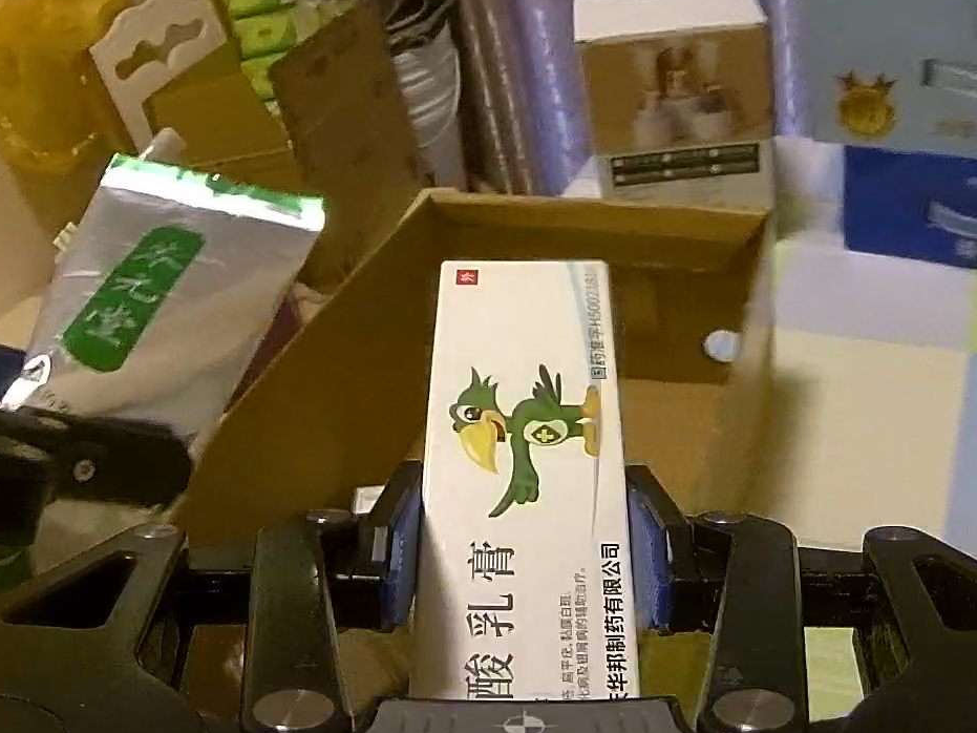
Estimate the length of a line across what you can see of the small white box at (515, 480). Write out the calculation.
Physical size: about 3.4 cm
Edges: (423, 480), (623, 480)
Size in the image = 623 - 423 = 200 px
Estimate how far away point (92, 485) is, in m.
0.15
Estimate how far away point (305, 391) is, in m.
0.39
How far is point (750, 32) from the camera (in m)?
0.49
